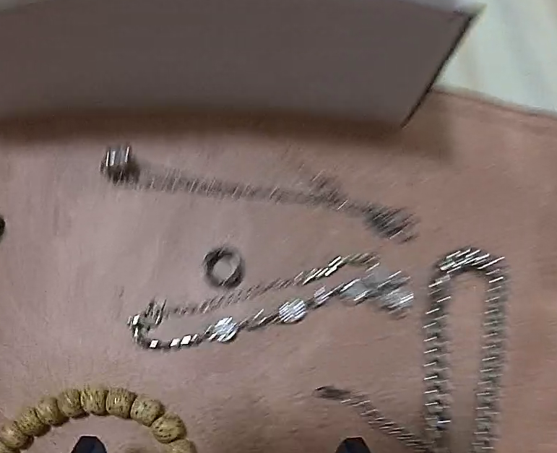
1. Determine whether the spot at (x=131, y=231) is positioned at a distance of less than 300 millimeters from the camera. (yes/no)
yes
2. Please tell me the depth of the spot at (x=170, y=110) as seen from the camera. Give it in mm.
174
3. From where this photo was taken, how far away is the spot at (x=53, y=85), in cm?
16.6
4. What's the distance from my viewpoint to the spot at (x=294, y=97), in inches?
7.0
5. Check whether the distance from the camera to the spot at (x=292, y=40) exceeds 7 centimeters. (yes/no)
yes
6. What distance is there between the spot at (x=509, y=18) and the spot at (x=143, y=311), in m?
0.255
